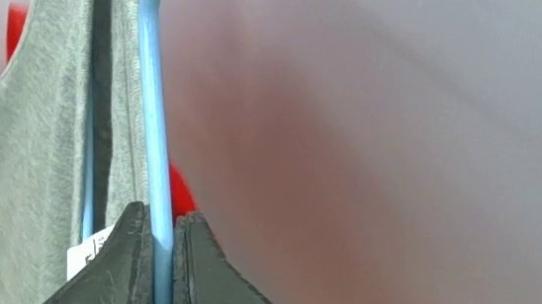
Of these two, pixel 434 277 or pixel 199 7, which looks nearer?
pixel 434 277

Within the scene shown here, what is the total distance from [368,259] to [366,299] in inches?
1.74

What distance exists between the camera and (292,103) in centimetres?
55.9

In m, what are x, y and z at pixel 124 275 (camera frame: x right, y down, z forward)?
(-0.023, 0.019, 0.097)

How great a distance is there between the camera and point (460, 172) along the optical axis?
427 mm

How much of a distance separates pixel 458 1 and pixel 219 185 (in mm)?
420

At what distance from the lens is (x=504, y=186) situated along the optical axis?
40.3 cm

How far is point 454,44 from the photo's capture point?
0.390 m

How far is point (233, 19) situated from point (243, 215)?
0.237 m

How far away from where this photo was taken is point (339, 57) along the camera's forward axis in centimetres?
48.1

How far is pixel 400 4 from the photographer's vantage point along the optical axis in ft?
1.343

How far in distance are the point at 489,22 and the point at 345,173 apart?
19.8 centimetres

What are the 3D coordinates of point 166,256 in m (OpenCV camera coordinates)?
(-0.018, 0.018, 0.109)

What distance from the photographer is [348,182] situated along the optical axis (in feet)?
1.750

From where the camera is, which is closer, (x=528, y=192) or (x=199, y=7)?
(x=528, y=192)

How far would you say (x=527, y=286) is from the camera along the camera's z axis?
0.418 meters
